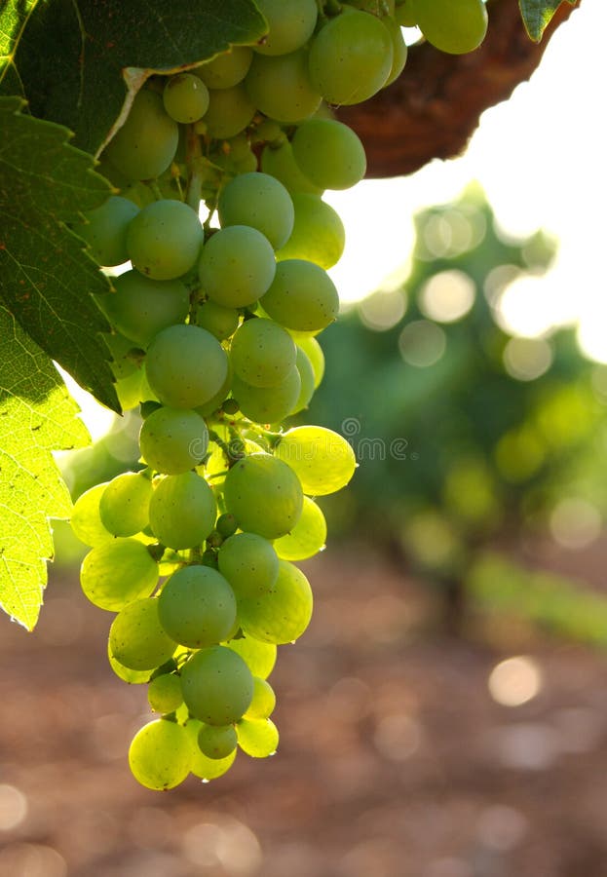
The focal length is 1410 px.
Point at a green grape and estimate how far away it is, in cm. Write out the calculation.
Location: (350, 57)
Edge pixels: (331, 102), (368, 13)
Apparent span = √((368 − 331)² + (102 − 13)²) = 96 px
Real span ≈ 1.7 cm
Depth = focal length × real span / apparent span = 1410 × 1.7 / 96 = 25.0 cm
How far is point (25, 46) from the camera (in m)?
0.241
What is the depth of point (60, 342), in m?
0.250
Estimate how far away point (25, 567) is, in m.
0.263
